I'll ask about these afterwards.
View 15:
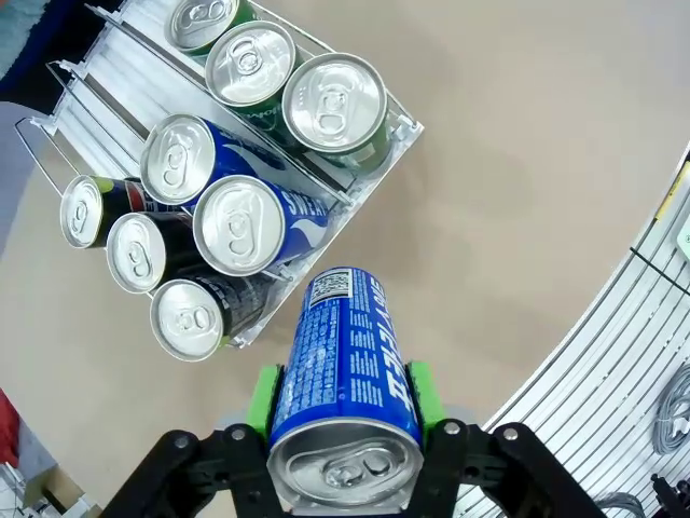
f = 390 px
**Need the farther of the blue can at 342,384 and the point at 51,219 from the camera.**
The farther one is the point at 51,219.

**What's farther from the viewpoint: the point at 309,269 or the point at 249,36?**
My answer is the point at 309,269.

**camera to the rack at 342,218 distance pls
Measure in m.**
Looks like 0.322m.

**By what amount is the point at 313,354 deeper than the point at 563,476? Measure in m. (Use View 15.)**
Estimated 0.052m.

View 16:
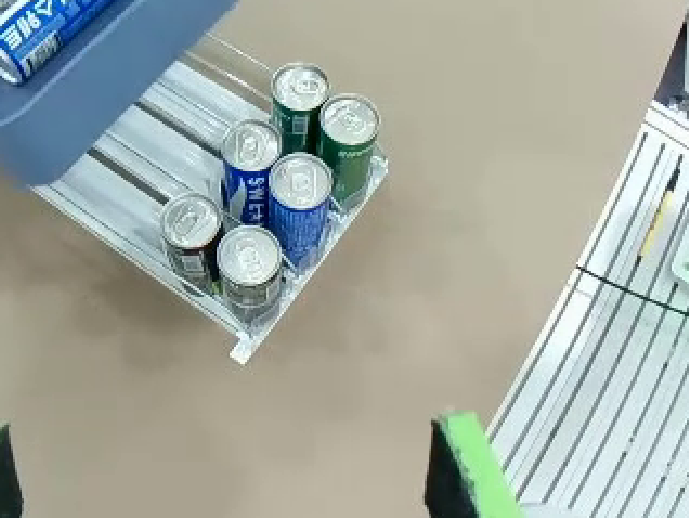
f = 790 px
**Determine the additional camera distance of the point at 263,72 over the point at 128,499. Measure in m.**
My estimate is 0.180m.

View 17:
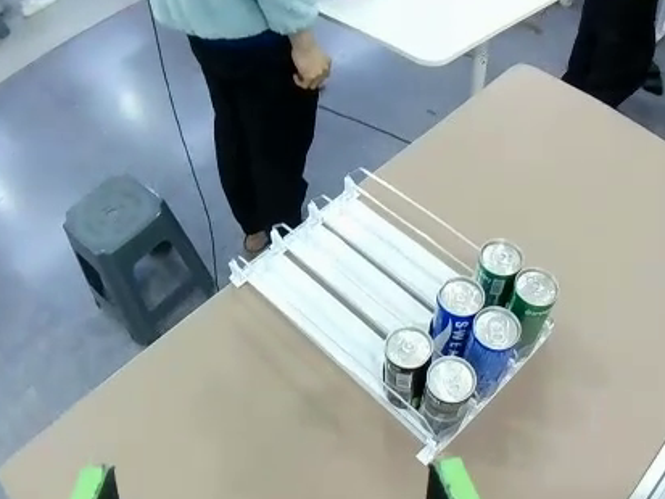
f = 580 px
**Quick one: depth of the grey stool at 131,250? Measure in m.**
I'd say 1.541m.

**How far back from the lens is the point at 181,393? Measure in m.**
The depth is 0.715m.

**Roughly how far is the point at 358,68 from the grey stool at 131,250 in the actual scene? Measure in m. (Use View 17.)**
1.518m or so.

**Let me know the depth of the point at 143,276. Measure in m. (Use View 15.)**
Close to 0.223m.

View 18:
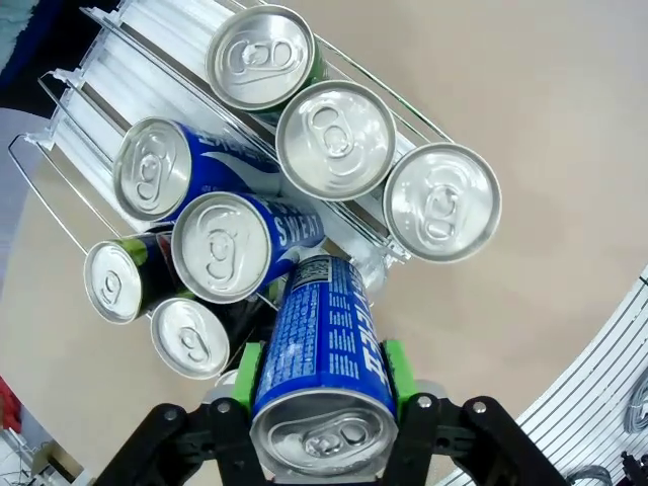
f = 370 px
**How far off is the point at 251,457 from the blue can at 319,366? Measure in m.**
Around 0.036m.

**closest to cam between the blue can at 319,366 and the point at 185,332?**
The blue can at 319,366 is nearer the lens.

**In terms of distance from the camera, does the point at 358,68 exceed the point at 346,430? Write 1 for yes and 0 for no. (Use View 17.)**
1

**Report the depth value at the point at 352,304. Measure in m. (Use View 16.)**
It's 0.741m away.

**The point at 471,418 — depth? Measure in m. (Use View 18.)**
I'd estimate 0.094m.

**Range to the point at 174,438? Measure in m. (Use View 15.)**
Close to 0.095m.

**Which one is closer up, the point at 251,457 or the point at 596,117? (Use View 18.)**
The point at 251,457 is closer to the camera.

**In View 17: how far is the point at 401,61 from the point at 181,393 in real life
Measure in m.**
About 2.254m, straight-line.

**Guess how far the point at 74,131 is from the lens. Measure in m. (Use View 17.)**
Around 2.480m.

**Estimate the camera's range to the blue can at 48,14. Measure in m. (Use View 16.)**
0.566m, roughly.

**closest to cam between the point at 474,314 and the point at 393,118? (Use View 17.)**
The point at 474,314 is nearer the lens.

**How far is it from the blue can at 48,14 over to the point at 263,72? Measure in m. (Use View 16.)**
Roughly 0.303m.

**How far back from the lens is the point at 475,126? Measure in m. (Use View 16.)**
Estimated at 0.830m.

